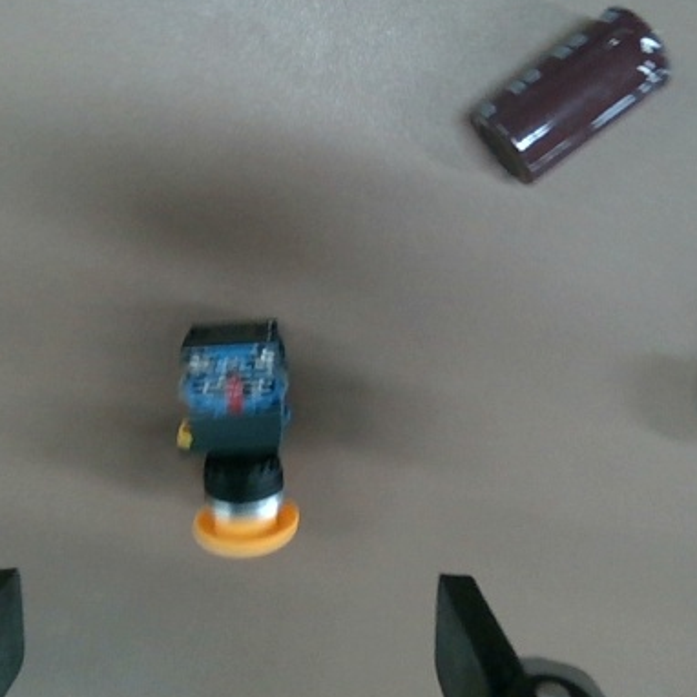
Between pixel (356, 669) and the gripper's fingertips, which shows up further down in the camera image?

Pixel (356, 669).

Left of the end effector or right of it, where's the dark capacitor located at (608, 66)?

right

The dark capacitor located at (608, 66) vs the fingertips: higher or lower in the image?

Higher.

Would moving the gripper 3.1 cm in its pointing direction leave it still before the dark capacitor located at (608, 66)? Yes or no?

Yes.

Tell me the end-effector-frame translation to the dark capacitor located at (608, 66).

Right by 10.9 cm / up by 13.3 cm / forward by 6.0 cm.

